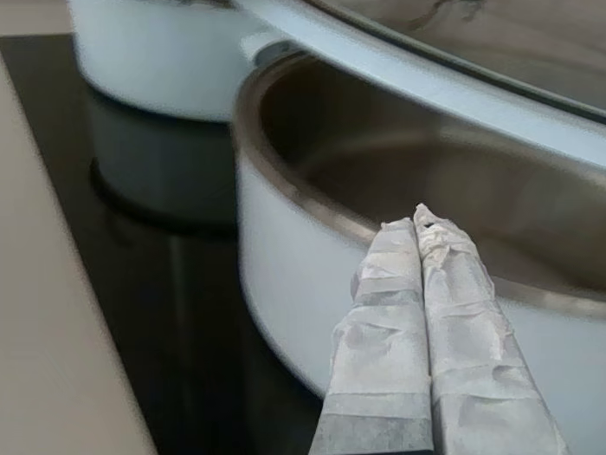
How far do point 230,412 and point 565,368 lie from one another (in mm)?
152

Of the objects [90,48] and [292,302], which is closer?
[292,302]

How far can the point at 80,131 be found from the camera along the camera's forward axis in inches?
20.22

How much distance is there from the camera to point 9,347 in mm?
291

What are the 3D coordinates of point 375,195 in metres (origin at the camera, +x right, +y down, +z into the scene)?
(0.054, -0.023, 0.407)

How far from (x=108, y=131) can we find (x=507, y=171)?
339mm

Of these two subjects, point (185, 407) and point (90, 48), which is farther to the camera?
point (90, 48)

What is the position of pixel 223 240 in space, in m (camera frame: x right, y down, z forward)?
(-0.050, 0.009, 0.376)

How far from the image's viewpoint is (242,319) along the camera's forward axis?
31.6 centimetres

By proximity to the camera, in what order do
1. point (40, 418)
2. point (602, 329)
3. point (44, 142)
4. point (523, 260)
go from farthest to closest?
point (44, 142), point (523, 260), point (40, 418), point (602, 329)

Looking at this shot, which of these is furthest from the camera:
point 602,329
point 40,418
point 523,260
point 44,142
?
point 44,142

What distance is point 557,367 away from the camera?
0.191 metres

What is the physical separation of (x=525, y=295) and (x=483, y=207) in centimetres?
22.9

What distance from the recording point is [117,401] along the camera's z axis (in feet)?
0.878

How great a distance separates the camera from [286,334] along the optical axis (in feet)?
0.890

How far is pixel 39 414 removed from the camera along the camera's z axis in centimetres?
25.7

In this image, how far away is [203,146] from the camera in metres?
0.493

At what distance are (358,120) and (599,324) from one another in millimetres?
275

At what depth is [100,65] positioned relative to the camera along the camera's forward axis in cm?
55.6

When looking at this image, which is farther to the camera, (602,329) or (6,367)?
(6,367)

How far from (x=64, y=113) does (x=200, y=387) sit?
360 mm

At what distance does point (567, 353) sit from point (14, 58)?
666mm

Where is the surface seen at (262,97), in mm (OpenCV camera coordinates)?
(-21, -71, 317)
